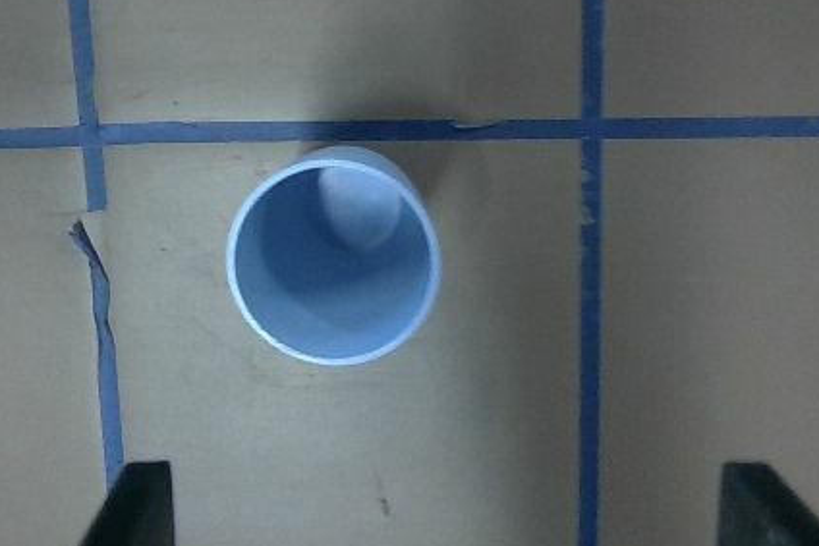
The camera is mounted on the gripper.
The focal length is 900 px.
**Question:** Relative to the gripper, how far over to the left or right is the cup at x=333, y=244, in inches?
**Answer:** Left 1.3 inches.

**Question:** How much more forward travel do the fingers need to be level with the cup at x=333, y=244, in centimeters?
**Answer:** Around 28.3 centimeters.

